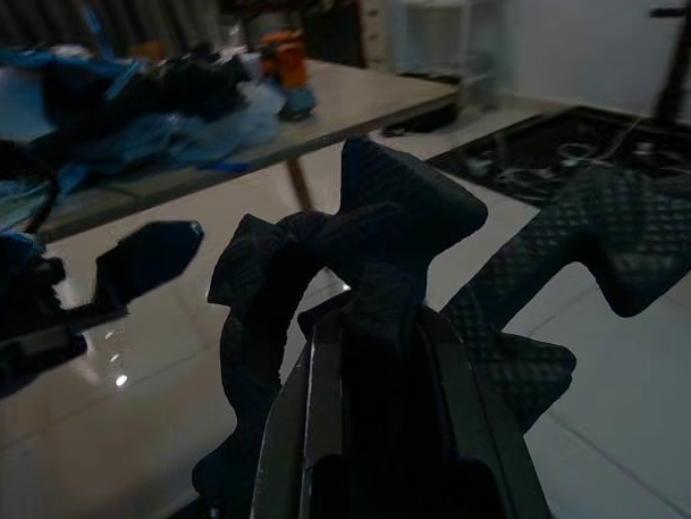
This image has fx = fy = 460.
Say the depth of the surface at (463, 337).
approximately 11 cm
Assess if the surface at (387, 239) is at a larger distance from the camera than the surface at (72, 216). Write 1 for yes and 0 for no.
0
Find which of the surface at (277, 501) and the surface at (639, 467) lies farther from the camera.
the surface at (639, 467)
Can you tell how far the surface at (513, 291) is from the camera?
approximately 11 cm
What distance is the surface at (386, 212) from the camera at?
approximately 11 cm
